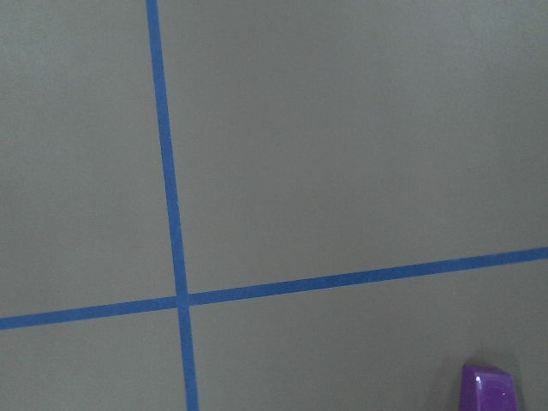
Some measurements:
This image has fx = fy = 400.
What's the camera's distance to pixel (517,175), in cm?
Approximately 34.3cm
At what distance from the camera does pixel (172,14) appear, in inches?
Approximately 14.0in
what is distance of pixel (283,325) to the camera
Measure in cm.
Approximately 33.7cm
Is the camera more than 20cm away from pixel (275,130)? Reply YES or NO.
YES
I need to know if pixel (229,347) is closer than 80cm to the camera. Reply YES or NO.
YES
